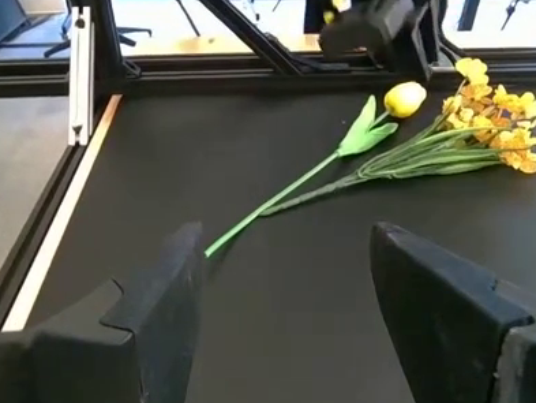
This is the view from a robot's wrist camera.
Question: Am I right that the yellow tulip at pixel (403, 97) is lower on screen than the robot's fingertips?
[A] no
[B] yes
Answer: [A]

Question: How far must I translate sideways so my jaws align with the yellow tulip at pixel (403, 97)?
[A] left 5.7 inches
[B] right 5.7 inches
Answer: [B]

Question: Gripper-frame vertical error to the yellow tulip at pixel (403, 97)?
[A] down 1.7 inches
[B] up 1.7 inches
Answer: [A]

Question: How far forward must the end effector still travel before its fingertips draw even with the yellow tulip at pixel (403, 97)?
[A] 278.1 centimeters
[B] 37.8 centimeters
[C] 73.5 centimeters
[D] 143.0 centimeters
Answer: [B]

